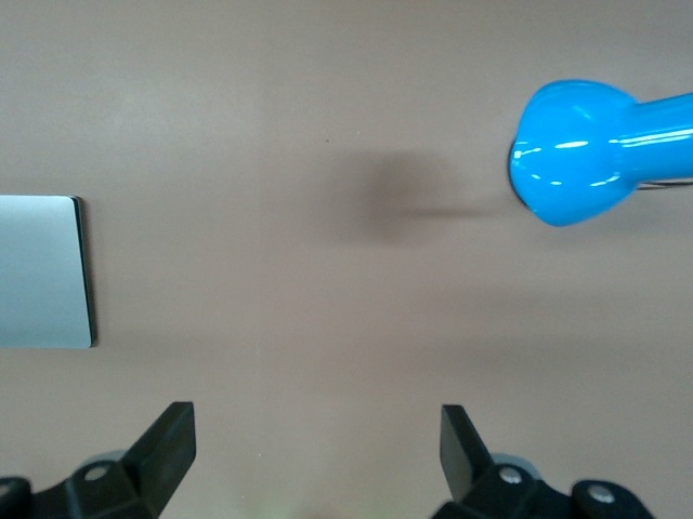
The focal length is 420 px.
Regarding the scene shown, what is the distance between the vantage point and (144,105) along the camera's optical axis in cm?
53.3

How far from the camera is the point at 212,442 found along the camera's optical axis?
61.8cm

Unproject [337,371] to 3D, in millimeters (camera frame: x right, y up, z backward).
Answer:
(-17, -158, -599)

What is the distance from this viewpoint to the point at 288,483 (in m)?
0.631

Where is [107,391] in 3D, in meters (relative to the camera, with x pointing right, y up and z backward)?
(-0.351, -0.190, -0.603)

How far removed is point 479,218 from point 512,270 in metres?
0.087

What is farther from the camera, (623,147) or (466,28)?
(466,28)

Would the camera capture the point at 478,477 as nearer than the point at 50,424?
Yes

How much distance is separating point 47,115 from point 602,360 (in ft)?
2.714

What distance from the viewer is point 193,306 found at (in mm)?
581

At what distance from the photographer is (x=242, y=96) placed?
0.532 meters

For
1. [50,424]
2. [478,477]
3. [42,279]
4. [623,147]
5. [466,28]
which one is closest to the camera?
[478,477]

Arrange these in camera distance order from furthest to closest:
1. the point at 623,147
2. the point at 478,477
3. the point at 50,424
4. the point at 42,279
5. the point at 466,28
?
the point at 50,424 → the point at 42,279 → the point at 466,28 → the point at 623,147 → the point at 478,477

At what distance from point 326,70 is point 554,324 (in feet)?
1.524

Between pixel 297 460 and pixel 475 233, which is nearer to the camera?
pixel 475 233

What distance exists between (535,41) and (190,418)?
22.87 inches

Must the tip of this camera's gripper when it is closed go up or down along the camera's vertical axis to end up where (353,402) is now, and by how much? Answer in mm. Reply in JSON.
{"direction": "down", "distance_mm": 146}

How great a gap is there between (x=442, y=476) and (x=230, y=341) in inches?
14.89

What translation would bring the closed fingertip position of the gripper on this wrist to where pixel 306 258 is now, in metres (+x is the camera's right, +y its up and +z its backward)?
(-0.047, 0.063, -0.407)

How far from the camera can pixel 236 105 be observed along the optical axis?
53.4cm

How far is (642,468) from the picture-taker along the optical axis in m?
0.630

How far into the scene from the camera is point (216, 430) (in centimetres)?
61.5

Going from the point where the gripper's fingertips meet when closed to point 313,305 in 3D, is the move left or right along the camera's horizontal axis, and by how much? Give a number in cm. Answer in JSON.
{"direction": "left", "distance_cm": 3.9}

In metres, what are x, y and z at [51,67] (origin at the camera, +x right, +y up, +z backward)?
(-0.376, 0.245, -0.525)

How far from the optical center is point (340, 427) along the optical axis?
615mm

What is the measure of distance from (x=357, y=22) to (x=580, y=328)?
0.511 metres

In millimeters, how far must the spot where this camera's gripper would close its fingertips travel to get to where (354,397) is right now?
464
